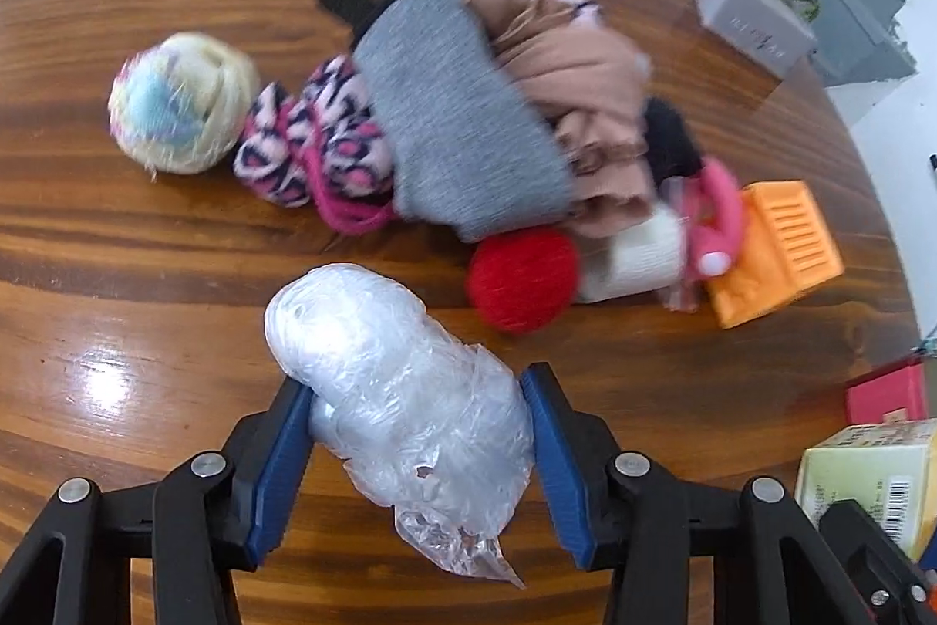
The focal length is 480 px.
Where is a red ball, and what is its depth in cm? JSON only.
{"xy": [522, 277], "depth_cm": 15.4}
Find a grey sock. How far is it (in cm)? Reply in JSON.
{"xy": [480, 162], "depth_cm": 14.4}
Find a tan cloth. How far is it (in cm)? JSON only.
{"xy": [574, 68], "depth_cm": 15.5}
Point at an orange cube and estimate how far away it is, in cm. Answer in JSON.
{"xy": [788, 252], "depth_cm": 16.5}
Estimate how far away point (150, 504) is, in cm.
6.6
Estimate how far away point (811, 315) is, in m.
0.22
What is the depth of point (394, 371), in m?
0.10
